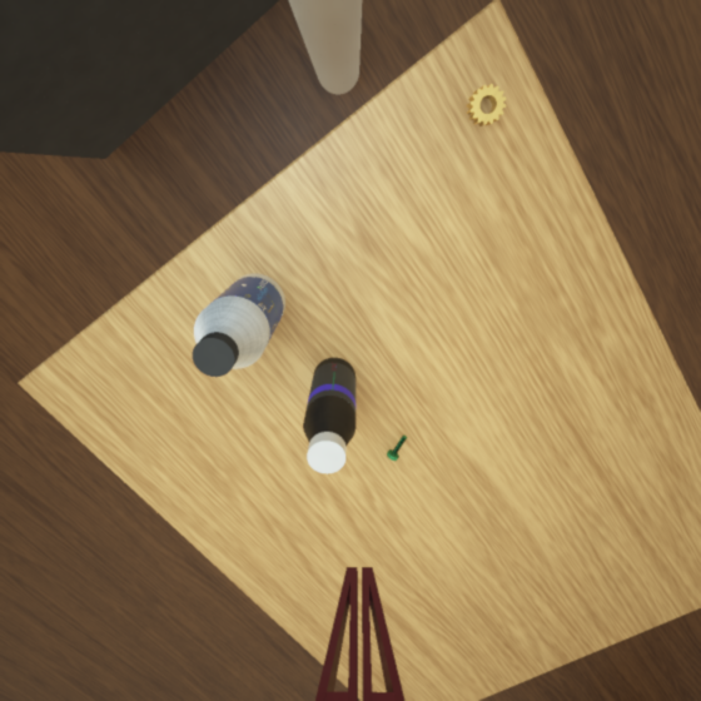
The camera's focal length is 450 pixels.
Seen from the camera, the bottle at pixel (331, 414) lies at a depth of 371 millimetres.
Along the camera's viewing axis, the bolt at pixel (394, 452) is 509 millimetres out.
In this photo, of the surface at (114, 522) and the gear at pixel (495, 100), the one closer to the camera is the gear at pixel (495, 100).
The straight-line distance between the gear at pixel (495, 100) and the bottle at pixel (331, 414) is 299 millimetres.
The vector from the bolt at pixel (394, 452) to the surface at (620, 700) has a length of 1934 millimetres.
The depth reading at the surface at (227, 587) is 1485 millimetres.
